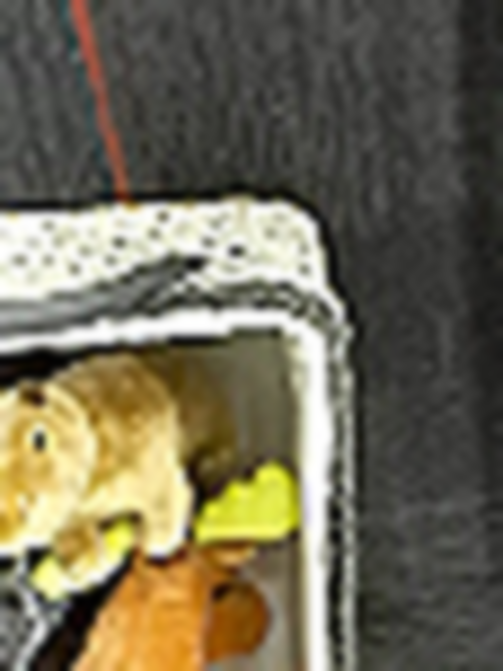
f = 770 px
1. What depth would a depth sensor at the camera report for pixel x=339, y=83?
17.8in
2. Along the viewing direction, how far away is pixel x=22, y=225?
17.7in
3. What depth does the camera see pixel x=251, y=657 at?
20.7in
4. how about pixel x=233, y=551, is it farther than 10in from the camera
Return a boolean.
true
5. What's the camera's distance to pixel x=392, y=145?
18.3in
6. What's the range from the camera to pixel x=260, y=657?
20.7in
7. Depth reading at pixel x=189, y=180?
18.6in
